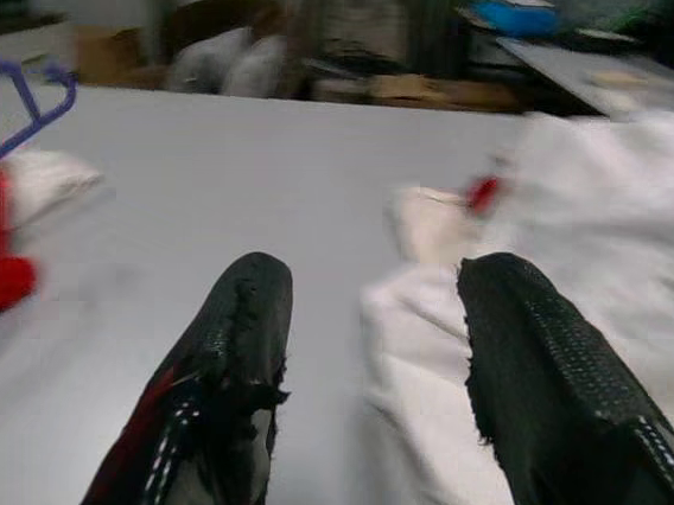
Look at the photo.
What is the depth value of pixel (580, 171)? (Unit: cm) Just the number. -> 30.1
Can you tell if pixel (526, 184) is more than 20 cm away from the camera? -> yes
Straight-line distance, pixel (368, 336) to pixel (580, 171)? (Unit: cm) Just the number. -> 17.0
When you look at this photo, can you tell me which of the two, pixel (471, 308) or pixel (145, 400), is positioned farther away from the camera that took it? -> pixel (471, 308)
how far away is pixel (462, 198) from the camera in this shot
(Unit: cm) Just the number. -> 43.7
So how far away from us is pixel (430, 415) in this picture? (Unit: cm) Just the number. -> 22.3
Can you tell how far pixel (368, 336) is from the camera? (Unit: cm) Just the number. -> 29.2
